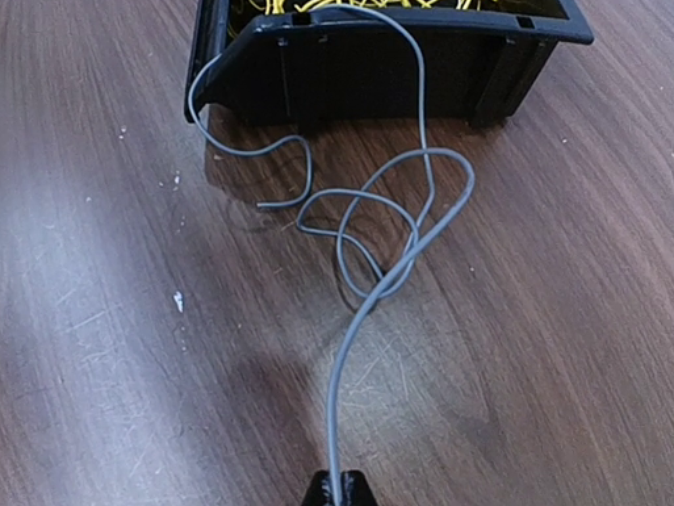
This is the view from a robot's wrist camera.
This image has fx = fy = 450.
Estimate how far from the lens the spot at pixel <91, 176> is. 0.209 m
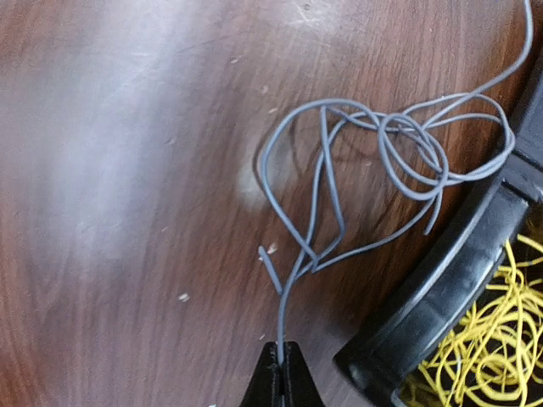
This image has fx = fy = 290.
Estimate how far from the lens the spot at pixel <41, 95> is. 0.088 m
